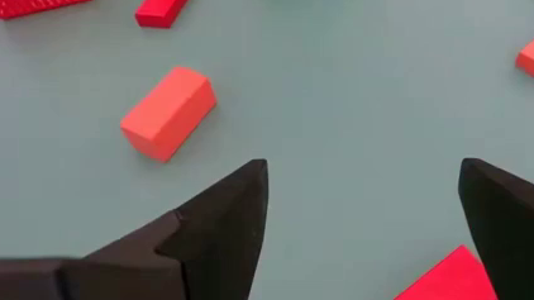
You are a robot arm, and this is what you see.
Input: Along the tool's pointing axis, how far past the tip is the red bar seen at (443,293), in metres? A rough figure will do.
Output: 0.06 metres
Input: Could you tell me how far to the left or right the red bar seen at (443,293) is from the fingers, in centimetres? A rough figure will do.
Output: 5 centimetres to the right
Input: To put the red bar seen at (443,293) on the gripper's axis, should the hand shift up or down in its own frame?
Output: down
